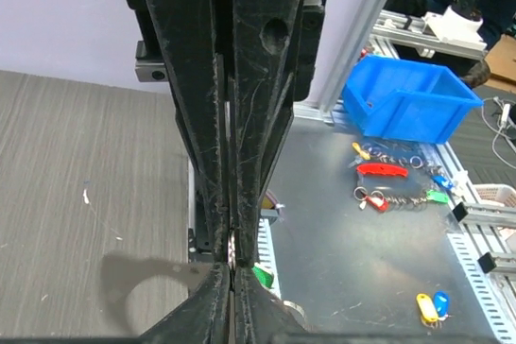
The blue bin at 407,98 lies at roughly 79.1 centimeters from the camera.
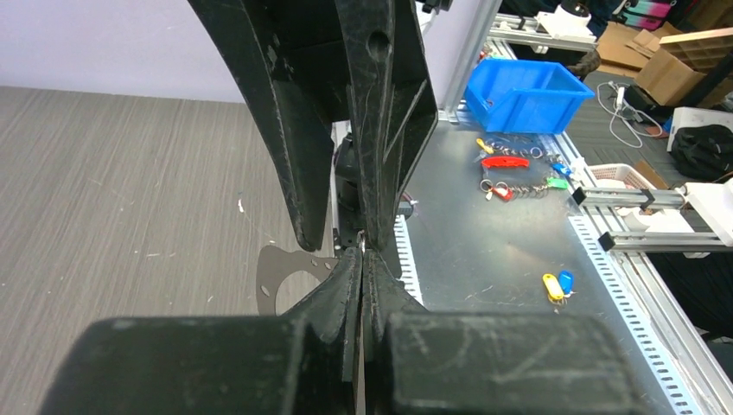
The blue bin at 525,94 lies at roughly 79.0 centimeters from the camera.
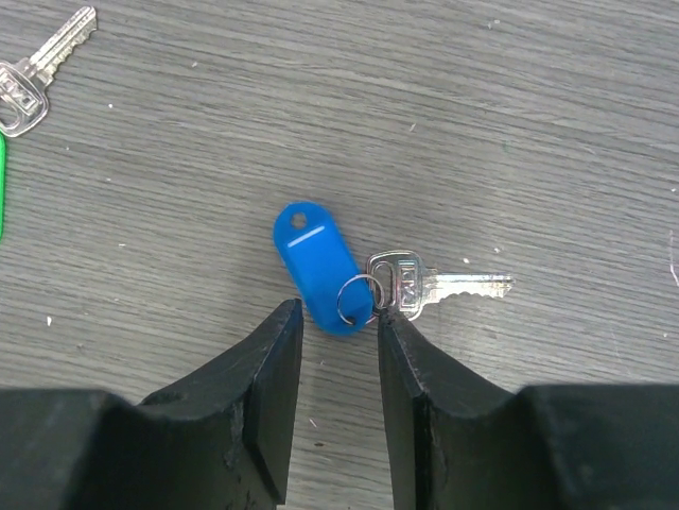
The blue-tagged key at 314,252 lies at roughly 15.5 centimeters from the camera.
